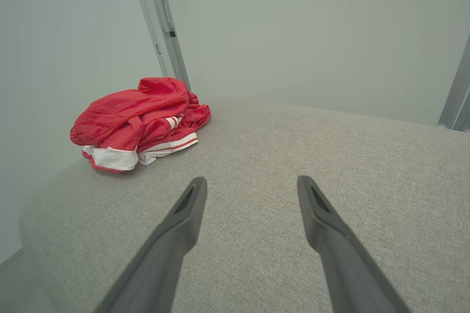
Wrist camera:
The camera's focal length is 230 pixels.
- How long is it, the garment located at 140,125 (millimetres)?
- 222 millimeters
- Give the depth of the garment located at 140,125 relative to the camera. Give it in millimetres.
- 330 millimeters
